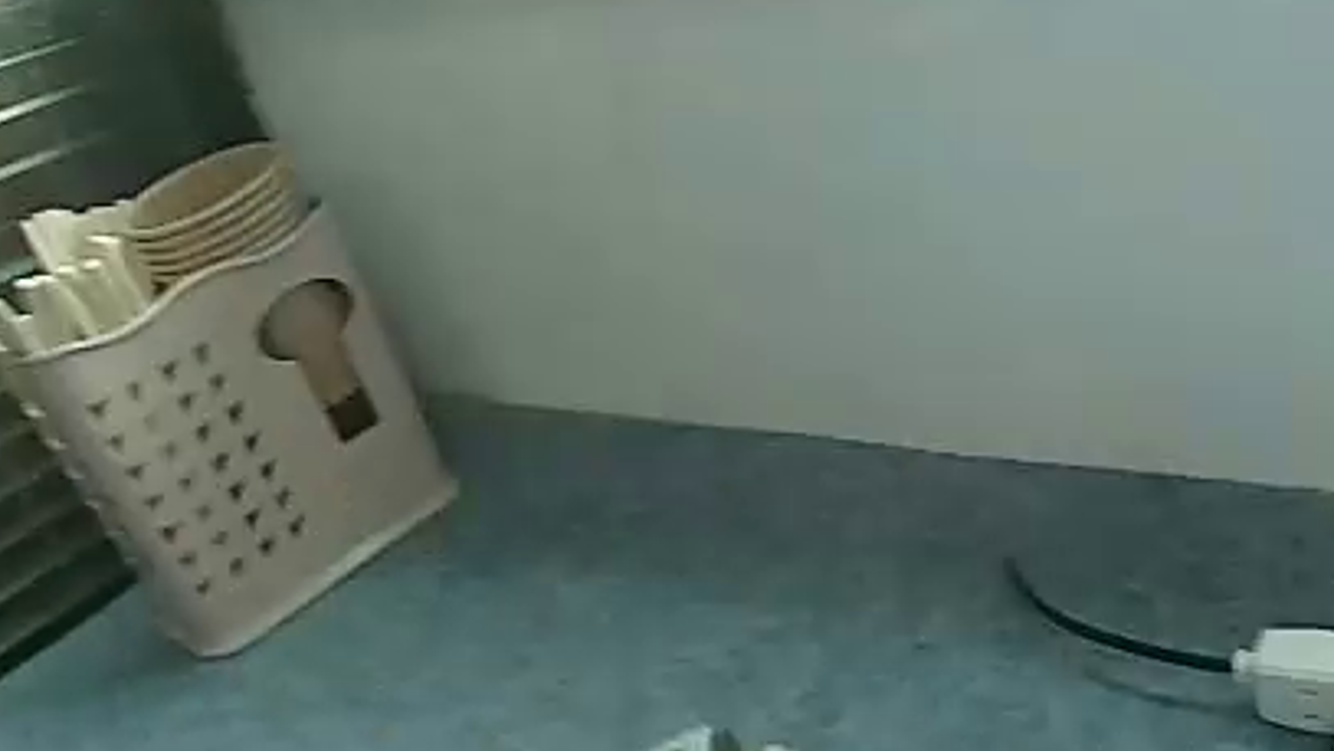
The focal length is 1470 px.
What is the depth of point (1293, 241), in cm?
51.7
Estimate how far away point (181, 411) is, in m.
0.62
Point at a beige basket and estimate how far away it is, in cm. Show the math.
Position in the image: (214, 395)
Edges: (101, 520), (398, 365)
Size in the image = sqrt((398 - 101)^2 + (520 - 365)^2) = 335 px
Actual size: about 14.7 cm
Distance = focal length * actual size / size in the image = 1470 * 14.7 / 335 = 64.5 cm
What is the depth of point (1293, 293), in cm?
52.8
